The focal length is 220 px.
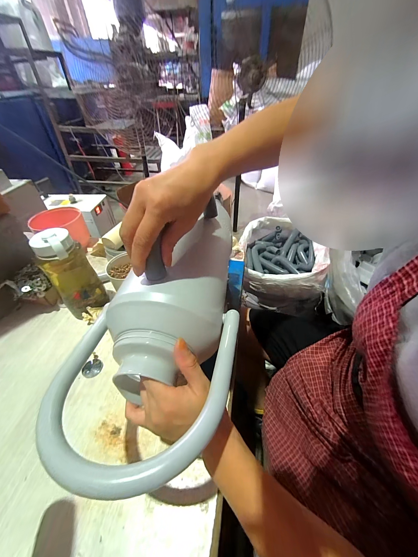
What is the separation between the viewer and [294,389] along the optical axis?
45.3 centimetres

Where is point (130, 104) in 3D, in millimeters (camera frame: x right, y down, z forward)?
(-514, -1137, 1423)

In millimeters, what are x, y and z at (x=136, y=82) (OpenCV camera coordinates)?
(-423, -1138, 1264)

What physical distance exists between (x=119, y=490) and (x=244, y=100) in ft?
5.790

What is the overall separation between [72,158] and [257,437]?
2.882 metres

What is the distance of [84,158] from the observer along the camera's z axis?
7.603 ft

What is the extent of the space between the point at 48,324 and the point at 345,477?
2.120 feet

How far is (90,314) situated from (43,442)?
1.175 feet

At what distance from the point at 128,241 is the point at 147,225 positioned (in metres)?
0.031

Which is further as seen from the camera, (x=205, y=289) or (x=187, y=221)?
(x=205, y=289)

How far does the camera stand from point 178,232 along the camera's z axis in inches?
9.75

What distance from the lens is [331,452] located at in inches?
14.23

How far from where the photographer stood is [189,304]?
9.89 inches

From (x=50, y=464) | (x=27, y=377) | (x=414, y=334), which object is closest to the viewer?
(x=50, y=464)

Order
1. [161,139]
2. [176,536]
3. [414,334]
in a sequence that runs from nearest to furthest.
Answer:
[414,334]
[176,536]
[161,139]

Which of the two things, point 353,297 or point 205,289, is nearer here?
point 205,289

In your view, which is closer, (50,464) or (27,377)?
(50,464)

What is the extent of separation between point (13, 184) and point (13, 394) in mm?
1061

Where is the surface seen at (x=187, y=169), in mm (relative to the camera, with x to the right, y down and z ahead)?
(-23, -115, 230)

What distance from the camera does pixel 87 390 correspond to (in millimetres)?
409

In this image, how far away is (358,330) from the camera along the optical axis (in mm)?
293

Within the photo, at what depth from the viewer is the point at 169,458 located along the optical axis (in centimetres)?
17.1

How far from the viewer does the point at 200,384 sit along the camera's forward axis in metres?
0.232
